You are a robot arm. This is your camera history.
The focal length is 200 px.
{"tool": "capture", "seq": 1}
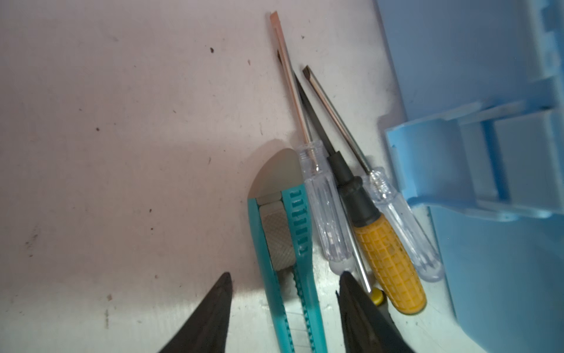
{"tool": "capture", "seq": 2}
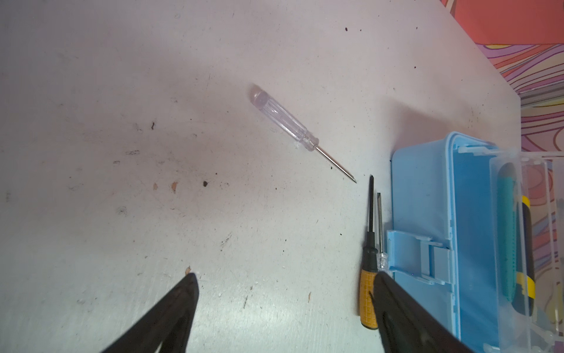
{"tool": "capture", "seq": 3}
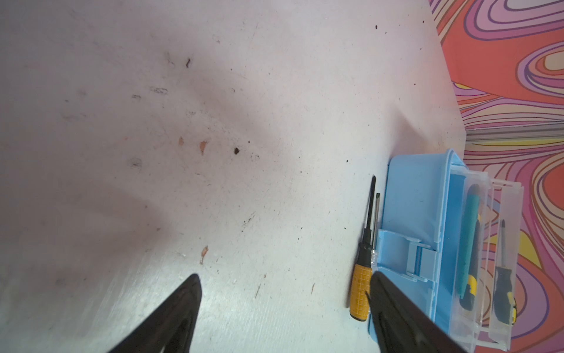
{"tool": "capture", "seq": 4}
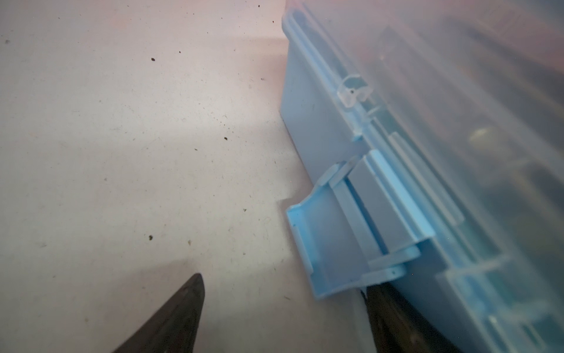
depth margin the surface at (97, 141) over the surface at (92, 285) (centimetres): 4
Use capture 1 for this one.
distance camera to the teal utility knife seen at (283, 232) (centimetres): 11
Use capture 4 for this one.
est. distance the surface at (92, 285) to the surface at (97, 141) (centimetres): 9
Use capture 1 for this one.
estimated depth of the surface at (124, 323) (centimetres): 11
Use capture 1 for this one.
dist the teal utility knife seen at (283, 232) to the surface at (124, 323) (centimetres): 10
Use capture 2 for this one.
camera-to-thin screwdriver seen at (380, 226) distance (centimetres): 25
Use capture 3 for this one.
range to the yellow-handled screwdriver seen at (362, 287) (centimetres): 23
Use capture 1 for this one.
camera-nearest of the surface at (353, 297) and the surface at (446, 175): surface at (353, 297)
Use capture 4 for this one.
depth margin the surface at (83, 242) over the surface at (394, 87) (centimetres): 3
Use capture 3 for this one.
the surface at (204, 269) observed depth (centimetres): 13
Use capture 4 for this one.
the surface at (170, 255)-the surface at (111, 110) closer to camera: surface at (170, 255)
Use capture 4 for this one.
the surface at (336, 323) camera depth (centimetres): 11
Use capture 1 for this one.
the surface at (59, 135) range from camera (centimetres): 10
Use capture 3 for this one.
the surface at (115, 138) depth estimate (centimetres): 10
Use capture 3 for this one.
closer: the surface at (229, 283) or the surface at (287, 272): surface at (229, 283)
